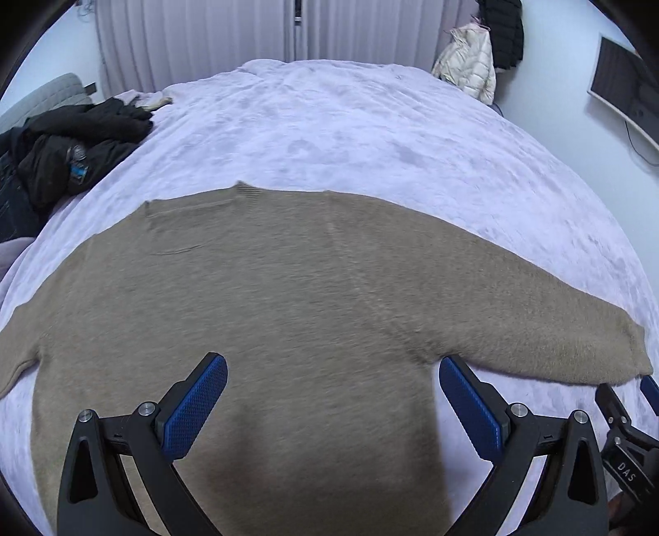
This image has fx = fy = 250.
Is the point at (134, 354) nearer than 7 centimeters to the camera or not? No
Looking at this photo, what's the depth of the point at (162, 130)? The image puts the point at (162, 130) at a depth of 46.2 centimeters.
Which would the camera see as farther away: the point at (421, 459) or the point at (240, 259)? Between the point at (421, 459) and the point at (240, 259), the more distant from the lens is the point at (240, 259).
How far does the point at (548, 299) lie from the point of view of this shot? From where the picture was taken, the point at (548, 299) is about 18.8 centimeters away.
